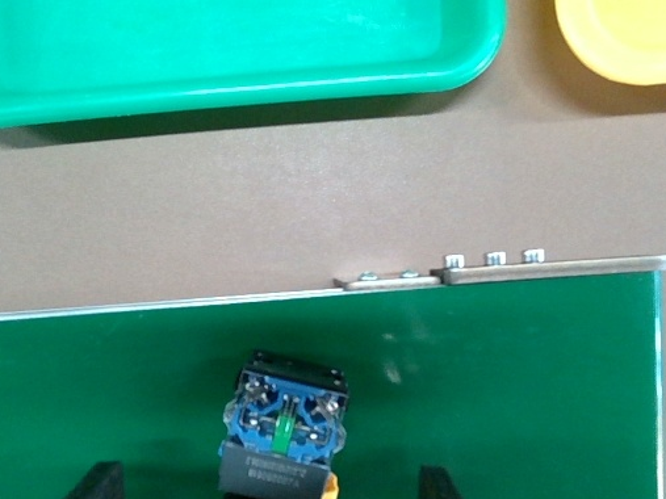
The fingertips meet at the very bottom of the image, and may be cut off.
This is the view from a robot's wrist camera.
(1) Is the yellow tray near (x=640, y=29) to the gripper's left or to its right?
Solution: Pretty sure it's right.
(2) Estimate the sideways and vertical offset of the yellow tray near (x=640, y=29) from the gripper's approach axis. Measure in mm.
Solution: The gripper should go 163 mm to the right and 172 mm up.
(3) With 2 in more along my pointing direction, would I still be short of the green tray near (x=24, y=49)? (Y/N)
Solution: Y
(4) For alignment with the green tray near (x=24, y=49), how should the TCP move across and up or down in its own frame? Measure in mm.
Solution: In the end effector's frame, pointing the fingers straight at the green tray near (x=24, y=49) calls for a shift of 124 mm to the left and 167 mm up.
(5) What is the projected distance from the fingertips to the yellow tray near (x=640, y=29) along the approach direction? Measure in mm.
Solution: Still 85 mm.
